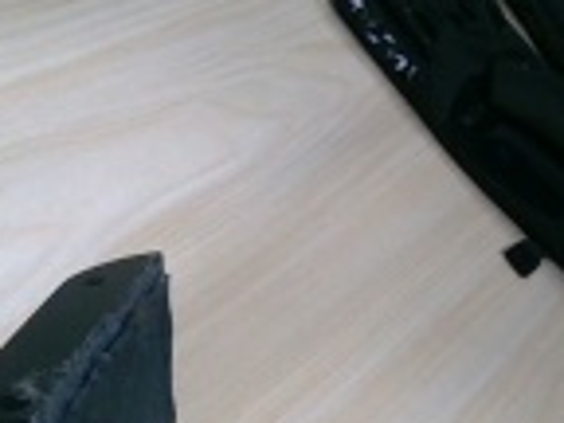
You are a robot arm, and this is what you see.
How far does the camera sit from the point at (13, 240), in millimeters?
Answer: about 267 mm
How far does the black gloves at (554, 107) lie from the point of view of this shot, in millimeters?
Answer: about 391 mm
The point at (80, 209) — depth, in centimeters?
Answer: about 28.2 cm
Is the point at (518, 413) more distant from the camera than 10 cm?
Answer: yes
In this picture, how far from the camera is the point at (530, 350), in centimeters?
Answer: about 32.5 cm
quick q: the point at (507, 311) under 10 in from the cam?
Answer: no
